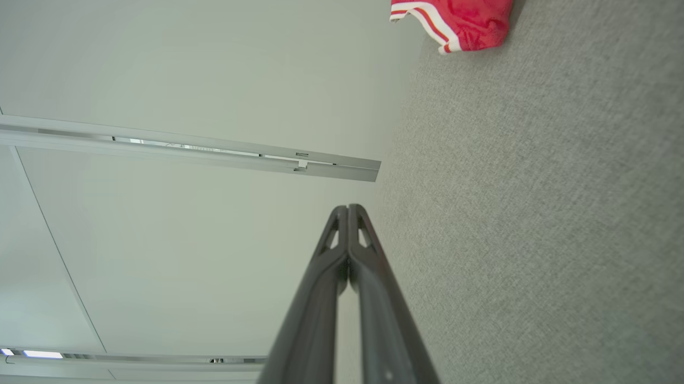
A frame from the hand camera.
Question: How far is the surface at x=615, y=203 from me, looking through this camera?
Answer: Approximately 113 millimetres.

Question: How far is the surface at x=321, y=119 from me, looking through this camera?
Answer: Approximately 736 millimetres.

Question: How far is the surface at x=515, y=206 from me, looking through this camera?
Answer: Approximately 163 millimetres.

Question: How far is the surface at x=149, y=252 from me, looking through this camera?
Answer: Approximately 898 millimetres.

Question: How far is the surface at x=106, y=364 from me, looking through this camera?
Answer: Approximately 1149 millimetres.

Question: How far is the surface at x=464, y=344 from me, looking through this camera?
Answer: Approximately 189 millimetres.

